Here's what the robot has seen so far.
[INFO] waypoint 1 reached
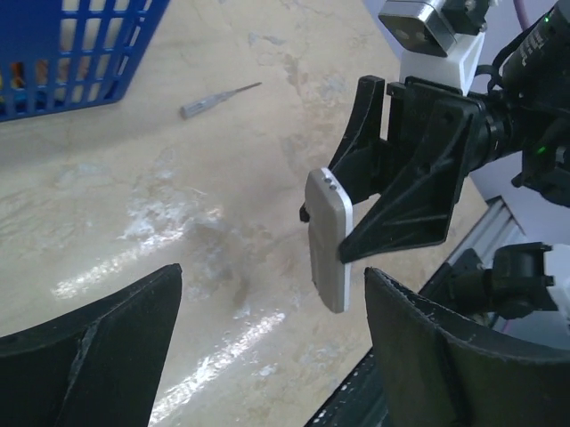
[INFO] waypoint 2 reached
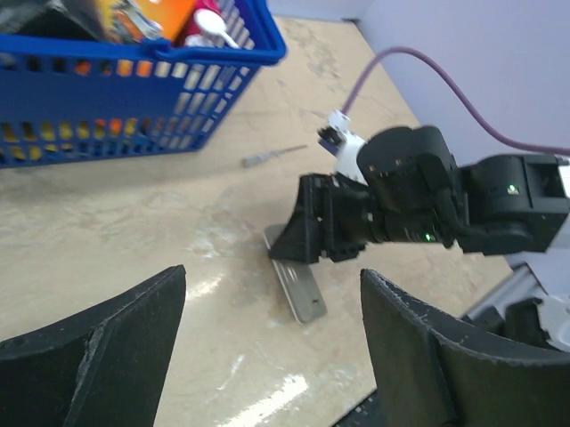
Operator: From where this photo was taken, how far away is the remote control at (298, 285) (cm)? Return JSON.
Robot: {"result_cm": 43.5}
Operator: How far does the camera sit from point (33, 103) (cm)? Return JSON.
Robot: {"result_cm": 29.9}
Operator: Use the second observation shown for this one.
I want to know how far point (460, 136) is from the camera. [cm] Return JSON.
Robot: {"result_cm": 78.1}
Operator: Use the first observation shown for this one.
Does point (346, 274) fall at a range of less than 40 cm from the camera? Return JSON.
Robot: {"result": true}
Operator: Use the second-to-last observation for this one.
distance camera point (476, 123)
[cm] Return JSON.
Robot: {"result_cm": 20.9}
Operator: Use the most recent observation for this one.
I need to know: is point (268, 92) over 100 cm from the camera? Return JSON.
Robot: {"result": false}
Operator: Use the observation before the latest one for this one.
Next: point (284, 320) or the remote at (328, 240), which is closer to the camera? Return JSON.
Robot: {"result": "remote at (328, 240)"}
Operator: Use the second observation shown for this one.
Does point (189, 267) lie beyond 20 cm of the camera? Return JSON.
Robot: {"result": true}
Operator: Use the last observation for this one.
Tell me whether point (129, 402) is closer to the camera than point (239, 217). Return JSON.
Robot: {"result": true}
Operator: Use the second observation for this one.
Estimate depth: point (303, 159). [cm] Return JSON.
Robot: {"result_cm": 58.9}
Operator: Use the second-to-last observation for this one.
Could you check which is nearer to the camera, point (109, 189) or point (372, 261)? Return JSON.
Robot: {"result": "point (109, 189)"}
